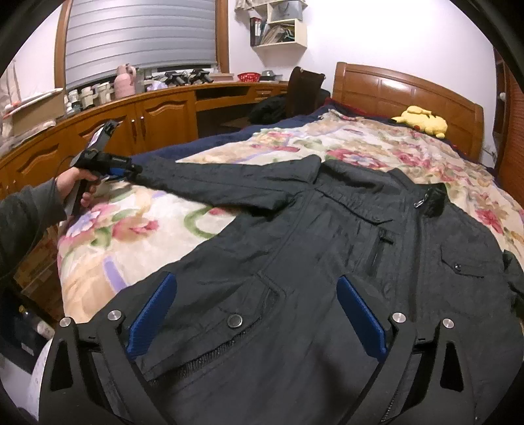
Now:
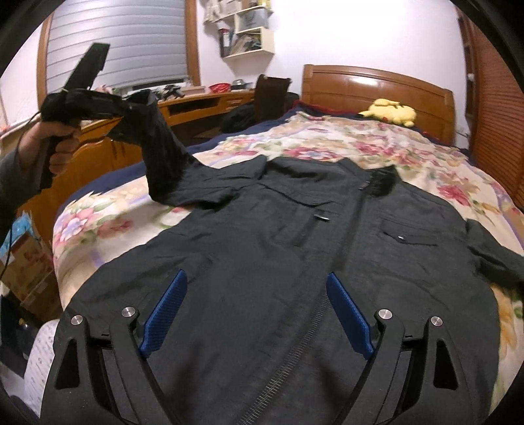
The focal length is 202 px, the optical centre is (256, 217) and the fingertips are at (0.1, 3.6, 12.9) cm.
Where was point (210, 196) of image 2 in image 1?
[261, 201]
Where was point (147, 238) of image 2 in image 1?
[183, 251]
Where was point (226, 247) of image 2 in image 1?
[292, 273]
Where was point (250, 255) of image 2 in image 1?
[324, 287]
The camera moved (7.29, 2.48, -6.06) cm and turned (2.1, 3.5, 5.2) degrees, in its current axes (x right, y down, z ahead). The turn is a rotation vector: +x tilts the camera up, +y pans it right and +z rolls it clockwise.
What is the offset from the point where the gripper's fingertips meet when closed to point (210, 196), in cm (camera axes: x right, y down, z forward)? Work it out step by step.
Same point in image 1: (261, 201)
Lens distortion: small
Without the rotation = (261, 201) rotated by (-2.1, -3.5, -5.2) degrees = (248, 209)
Parallax in x = 248 - 210 = 38 px
Pixels from centre = 248 - 256 = -8 px
Depth = (focal length × move right - pixels from centre × move ahead) / parallax = (202 × 7.29 - (-8) × (-6.06)) / 38 = (1472.58 - 48.48) / 38 = 1424.1 / 38 = 37.5 cm
Right of the camera ≈ -8.7 cm
Down from the camera ≈ -3.8 cm
Offset = (right, down, depth) - fingertips = (-8.7, -3.8, 37.5) - (0.1, 3.6, 12.9) = (-8.8, -7.4, 24.6) cm
Would closing now pinch that exact spot? no
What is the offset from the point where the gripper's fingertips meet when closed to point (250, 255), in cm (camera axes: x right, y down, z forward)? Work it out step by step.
Same point in image 1: (324, 287)
Lens distortion: too large to triangulate
Depth ≈ 25.2 cm
Right of the camera = (x - centre x) × depth / focal length = (250 - 256) × 25.2 / 202 = -0.7 cm
Down from the camera = (y - centre y) × depth / focal length = (255 - 217) × 25.2 / 202 = 4.7 cm
Offset = (right, down, depth) - fingertips = (-0.7, 4.7, 25.2) - (0.1, 3.6, 12.9) = (-0.8, 1.1, 12.3) cm
Would closing now pinch that exact spot? no
